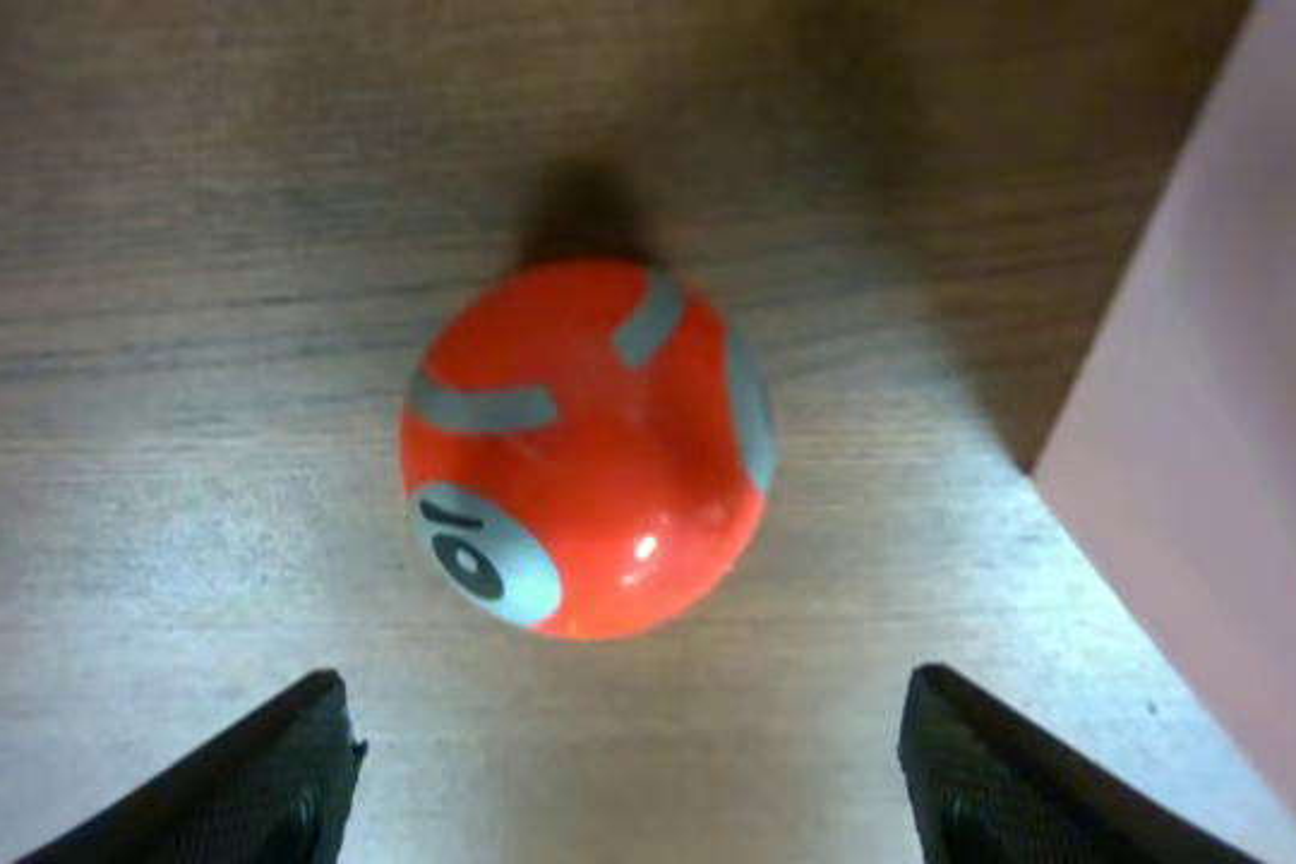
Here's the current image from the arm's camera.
From the image, the width of the ball is estimated at 6 centimetres.
